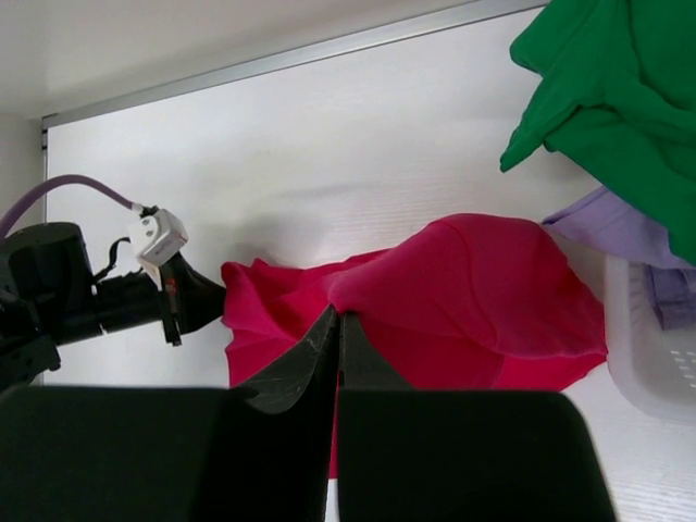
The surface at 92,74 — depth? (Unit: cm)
60.2 centimetres
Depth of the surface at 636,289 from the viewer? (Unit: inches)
11.6 inches
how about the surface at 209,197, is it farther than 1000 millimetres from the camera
no
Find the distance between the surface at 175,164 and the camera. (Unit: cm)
61.4 centimetres
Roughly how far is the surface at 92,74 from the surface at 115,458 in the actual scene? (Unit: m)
0.730 metres
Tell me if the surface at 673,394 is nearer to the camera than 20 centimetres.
no
